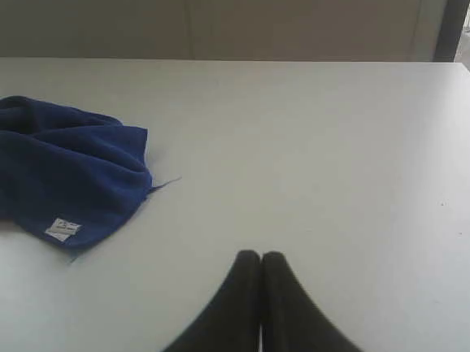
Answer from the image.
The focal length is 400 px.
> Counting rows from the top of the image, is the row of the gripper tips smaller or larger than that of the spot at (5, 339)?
Smaller
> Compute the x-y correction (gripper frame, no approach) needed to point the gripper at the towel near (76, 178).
Left: 6.5 in and down: 2.5 in
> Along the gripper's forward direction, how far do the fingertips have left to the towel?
9.9 in
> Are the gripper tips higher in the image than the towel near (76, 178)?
No
